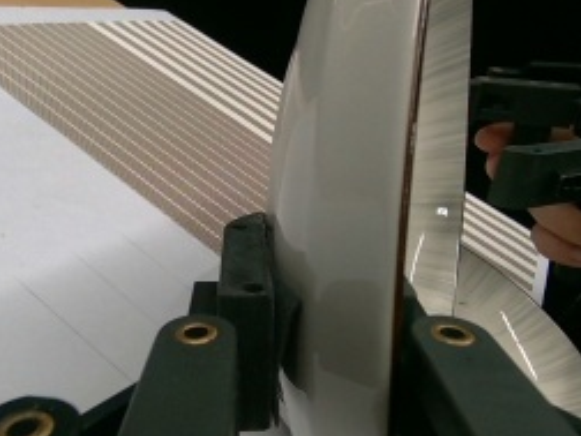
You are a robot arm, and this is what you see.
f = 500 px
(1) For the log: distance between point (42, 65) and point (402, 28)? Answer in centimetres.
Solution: 36.4 cm
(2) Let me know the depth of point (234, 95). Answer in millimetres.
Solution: 462 mm
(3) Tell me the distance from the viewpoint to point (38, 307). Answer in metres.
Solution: 0.198 m
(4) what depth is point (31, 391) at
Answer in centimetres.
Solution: 17.0 cm
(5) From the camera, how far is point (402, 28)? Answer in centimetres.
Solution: 7.0 cm
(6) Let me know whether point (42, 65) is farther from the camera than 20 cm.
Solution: yes
